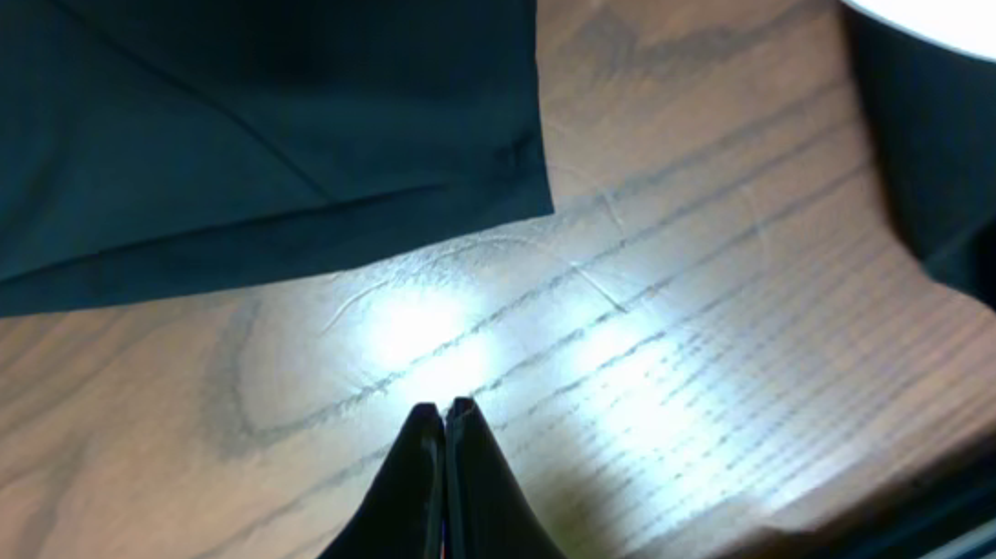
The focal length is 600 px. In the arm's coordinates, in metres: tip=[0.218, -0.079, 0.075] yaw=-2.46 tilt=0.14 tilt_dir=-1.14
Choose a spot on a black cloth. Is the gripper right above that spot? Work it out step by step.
Black cloth: at (203, 92)
Going straight down, the gripper lands at: (434, 260)
Gap right in the image: about -0.064 m
Gap up in the image: about 0.049 m
Image right, in the arm's axes = (cos(yaw), sin(yaw)) = (cos(-2.46), sin(-2.46)) = (-0.777, -0.630)
Image up, in the arm's axes = (-sin(yaw), cos(yaw)) = (0.630, -0.777)
Move = gap right * image right + gap up * image up = -0.064 * (-0.777, -0.630) + 0.049 * (0.630, -0.777) = (0.081, 0.002) m
New position = tip + move = (0.218, -0.079) + (0.081, 0.002) = (0.299, -0.077) m
Length of the move = sqrt(0.081^2 + 0.002^2) = 0.081 m
Lined up (within 0.02 m)? 0.081 >= 0.02, so no
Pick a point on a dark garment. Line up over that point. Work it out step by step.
Dark garment: at (947, 101)
Going straight down, the gripper lands at: (434, 260)
Gap right in the image: about 0.127 m
Gap up in the image: about 0.050 m
Image right, in the arm's axes = (cos(yaw), sin(yaw)) = (cos(-2.46), sin(-2.46)) = (-0.777, -0.630)
Image up, in the arm's axes = (-sin(yaw), cos(yaw)) = (0.630, -0.777)
Move = gap right * image right + gap up * image up = 0.127 * (-0.777, -0.630) + 0.050 * (0.630, -0.777) = (-0.067, -0.119) m
New position = tip + move = (0.218, -0.079) + (-0.067, -0.119) = (0.151, -0.198) m
Length of the move = sqrt((-0.067)^2 + (-0.119)^2) = 0.137 m
Already lined up (within 0.02 m)? 0.137 >= 0.02, so no
